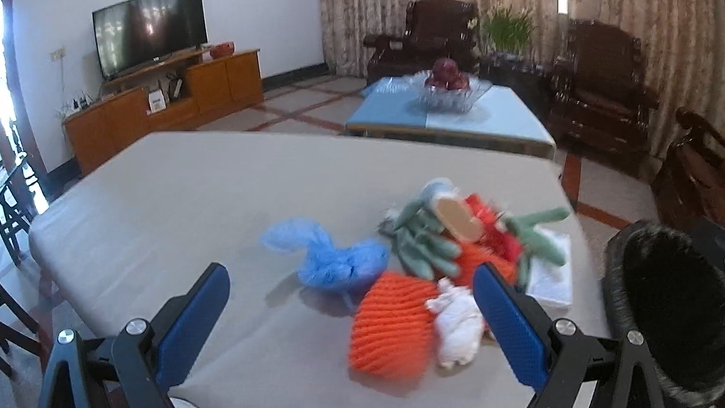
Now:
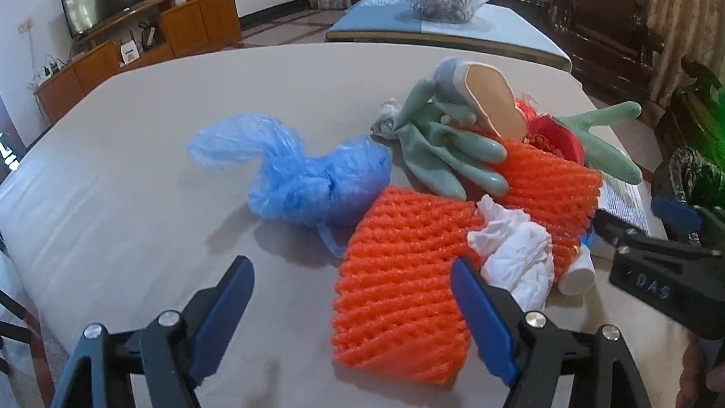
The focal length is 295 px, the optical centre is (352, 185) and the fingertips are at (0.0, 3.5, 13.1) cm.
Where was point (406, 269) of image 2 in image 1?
[392, 318]
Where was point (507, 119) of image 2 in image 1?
[466, 228]
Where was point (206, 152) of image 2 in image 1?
[271, 242]
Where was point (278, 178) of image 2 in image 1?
[319, 263]
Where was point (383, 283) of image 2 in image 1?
[378, 325]
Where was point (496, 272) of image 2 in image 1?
[442, 322]
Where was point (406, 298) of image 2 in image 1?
[390, 333]
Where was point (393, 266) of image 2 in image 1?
[384, 316]
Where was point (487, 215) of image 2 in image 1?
[441, 290]
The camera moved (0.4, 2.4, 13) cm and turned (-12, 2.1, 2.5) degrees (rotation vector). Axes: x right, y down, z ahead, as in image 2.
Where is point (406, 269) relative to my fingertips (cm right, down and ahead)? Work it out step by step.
In image 1: (392, 318)
Lens distortion: too large to triangulate
Estimated depth ≈ 14.0 cm
Right of the camera ≈ 2.7 cm
Down from the camera ≈ 4.2 cm
Offset = (right, down, depth) - fingertips = (2.7, 4.2, 14.0) - (0.0, 3.5, 13.1) = (2.7, 0.7, 0.9) cm
If I closed now, would that point be between the fingertips? maybe
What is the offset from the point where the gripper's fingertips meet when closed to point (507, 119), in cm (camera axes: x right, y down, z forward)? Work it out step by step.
In image 1: (466, 228)
Lens distortion: too large to triangulate
Estimated depth ≈ 19.0 cm
Right of the camera ≈ 11.3 cm
Down from the camera ≈ -4.8 cm
Offset = (right, down, depth) - fingertips = (11.3, -4.8, 19.0) - (0.0, 3.5, 13.1) = (11.3, -8.3, 5.9) cm
If I closed now, would that point be between the fingertips? no
